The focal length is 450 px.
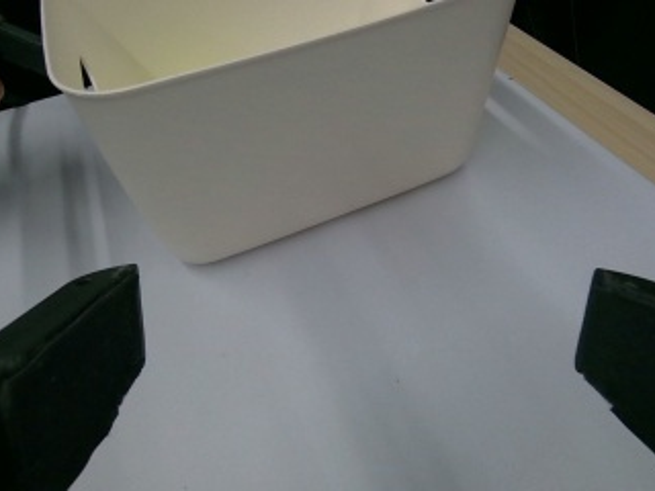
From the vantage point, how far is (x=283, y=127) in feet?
0.77

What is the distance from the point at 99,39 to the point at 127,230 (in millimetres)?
137

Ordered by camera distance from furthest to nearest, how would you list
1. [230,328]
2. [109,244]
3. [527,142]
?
1. [527,142]
2. [109,244]
3. [230,328]

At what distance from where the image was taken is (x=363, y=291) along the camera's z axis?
29.0 centimetres

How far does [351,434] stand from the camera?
0.23 metres

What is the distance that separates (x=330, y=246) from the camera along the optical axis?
0.31 metres

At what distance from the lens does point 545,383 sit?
24.8 centimetres

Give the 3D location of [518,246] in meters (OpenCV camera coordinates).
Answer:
(0.130, 0.001, 0.306)

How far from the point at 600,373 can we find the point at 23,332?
9.8 cm

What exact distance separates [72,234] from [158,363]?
0.457 ft

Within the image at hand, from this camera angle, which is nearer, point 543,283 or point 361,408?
point 361,408

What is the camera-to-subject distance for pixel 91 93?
0.607 ft

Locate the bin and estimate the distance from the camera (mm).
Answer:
(291, 113), 231 mm

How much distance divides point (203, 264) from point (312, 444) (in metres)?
0.14

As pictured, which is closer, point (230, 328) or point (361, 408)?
point (361, 408)

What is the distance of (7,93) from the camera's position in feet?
1.40

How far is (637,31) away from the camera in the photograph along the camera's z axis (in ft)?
3.81

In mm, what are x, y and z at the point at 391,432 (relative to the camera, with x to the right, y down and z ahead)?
(34, 99, 235)
